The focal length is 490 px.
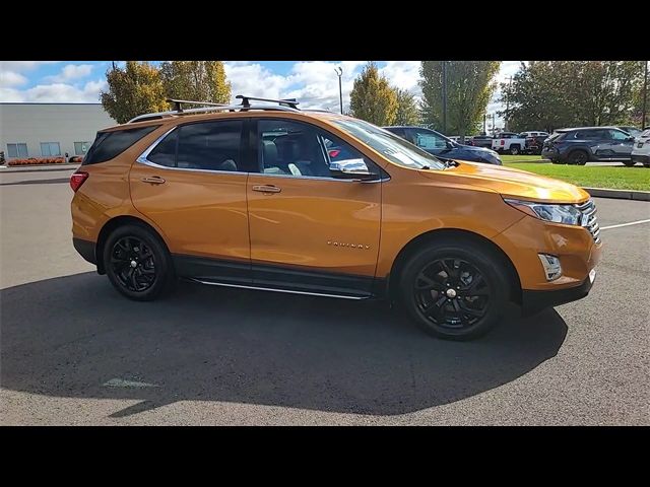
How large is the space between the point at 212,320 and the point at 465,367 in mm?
2289

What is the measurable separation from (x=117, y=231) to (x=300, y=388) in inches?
109

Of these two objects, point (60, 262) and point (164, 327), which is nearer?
point (164, 327)

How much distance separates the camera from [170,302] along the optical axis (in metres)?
4.96

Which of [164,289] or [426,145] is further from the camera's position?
[426,145]

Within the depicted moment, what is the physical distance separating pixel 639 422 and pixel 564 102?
53815 millimetres

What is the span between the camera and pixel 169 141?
4.78 meters

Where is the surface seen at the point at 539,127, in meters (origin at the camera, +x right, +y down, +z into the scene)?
(24.16, -13.08, 55.06)

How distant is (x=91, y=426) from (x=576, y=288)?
3412 millimetres

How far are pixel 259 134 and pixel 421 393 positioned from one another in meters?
2.64

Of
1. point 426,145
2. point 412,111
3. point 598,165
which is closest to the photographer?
point 426,145

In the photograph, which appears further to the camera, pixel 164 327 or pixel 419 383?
pixel 164 327

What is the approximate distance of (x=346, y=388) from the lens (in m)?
3.24

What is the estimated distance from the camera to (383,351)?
3.76 meters

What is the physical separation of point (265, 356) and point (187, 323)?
1079mm

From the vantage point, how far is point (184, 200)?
4.58 m

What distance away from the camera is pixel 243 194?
14.2 ft

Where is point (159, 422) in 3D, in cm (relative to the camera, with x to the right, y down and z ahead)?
(-97, 106, 289)

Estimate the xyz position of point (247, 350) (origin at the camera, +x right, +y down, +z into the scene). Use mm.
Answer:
(-611, 842, 3848)

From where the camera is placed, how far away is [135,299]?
16.4 feet

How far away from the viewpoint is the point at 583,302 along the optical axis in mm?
4617

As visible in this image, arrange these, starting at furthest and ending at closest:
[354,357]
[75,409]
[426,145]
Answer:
[426,145]
[354,357]
[75,409]

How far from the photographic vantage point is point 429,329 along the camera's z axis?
3.93 meters
